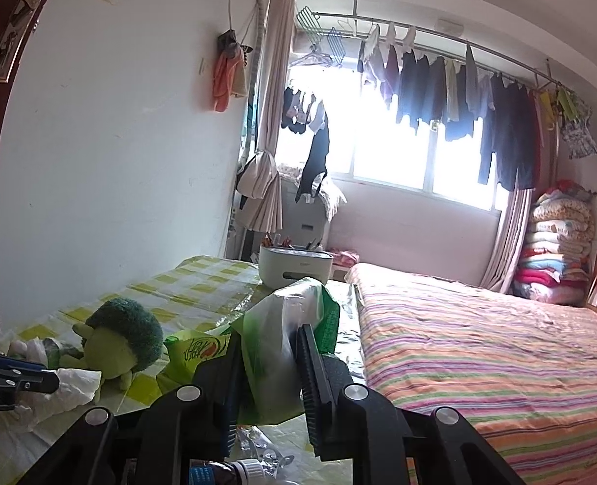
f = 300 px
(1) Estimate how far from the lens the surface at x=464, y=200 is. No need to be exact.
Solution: 9 feet
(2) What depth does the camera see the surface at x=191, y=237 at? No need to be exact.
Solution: 4 feet
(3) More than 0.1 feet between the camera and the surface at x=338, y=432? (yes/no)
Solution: yes
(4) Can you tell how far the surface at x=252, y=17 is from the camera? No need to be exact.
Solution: 5 feet
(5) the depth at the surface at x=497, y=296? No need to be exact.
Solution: 4 feet
